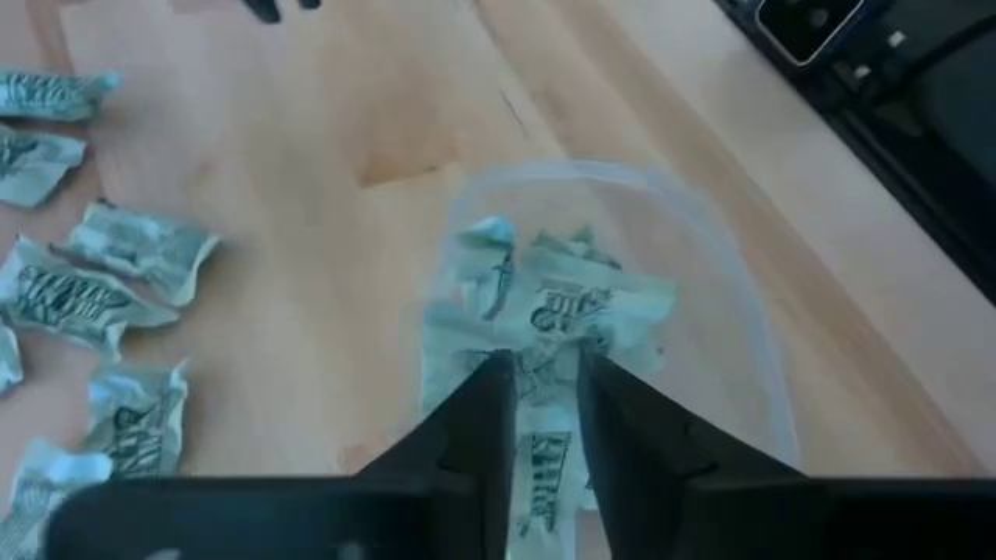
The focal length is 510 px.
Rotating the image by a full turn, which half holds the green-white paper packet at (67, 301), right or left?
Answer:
left
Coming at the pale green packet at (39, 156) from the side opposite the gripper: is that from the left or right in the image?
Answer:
left
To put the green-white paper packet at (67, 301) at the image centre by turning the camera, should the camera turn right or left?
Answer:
left
